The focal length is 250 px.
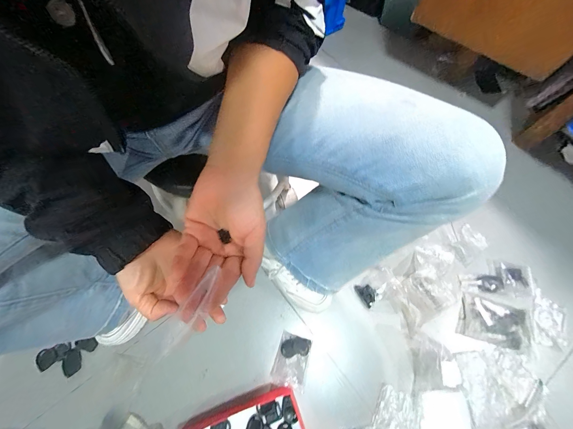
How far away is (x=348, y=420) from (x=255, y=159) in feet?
1.77

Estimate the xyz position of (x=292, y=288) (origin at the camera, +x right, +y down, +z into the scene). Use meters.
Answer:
(0.012, 0.151, 0.512)

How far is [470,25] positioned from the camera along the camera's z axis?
62.2 centimetres

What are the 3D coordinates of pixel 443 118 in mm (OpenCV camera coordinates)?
(145, -90, 231)

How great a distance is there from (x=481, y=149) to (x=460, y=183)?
1.35 inches

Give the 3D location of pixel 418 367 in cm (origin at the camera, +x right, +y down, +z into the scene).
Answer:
(26.7, 30.8, 50.3)

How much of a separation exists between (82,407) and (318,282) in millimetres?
523

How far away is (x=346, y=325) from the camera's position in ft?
1.83

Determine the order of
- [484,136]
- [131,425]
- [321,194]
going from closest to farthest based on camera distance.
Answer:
[484,136], [321,194], [131,425]

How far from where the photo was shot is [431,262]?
0.58 meters

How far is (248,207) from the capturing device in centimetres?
22.1

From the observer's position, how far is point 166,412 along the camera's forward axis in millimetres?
495

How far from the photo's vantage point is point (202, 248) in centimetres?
22.6

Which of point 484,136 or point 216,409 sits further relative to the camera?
point 216,409

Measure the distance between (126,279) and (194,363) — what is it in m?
0.40

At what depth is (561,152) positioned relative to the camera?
715 mm

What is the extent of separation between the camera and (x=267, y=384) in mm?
498

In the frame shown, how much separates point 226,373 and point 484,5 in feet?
3.15

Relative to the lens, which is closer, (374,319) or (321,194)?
(321,194)

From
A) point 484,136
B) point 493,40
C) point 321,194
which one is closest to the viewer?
point 484,136

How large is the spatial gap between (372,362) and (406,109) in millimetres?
507

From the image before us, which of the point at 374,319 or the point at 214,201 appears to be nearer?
the point at 214,201

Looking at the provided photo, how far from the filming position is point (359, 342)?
54.4cm
